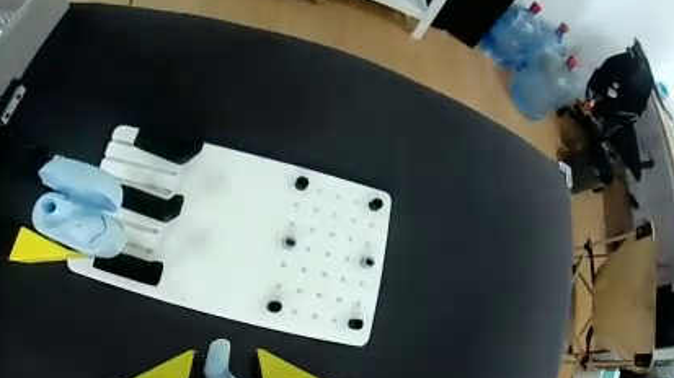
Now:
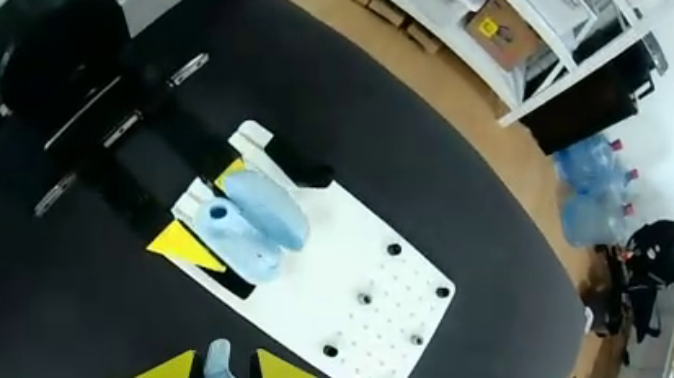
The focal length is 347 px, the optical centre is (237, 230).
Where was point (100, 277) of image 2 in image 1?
[42, 316]
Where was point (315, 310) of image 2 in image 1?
[242, 271]
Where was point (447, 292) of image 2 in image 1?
[381, 202]
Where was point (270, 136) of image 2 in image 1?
[136, 130]
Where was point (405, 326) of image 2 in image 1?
[349, 253]
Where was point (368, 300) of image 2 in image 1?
[292, 242]
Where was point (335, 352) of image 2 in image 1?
[279, 306]
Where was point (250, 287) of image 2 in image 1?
[155, 270]
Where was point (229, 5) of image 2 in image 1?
[85, 34]
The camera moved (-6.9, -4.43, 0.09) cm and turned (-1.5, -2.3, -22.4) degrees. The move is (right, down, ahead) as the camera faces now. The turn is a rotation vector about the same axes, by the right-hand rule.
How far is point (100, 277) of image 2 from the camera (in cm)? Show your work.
Match in image 1: (42, 316)
Lens distortion: too large to triangulate
Depth by eye ≈ 30.2 cm
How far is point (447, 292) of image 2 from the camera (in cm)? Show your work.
Match in image 1: (381, 202)
Lens distortion: too large to triangulate
Depth by eye ≈ 31.7 cm
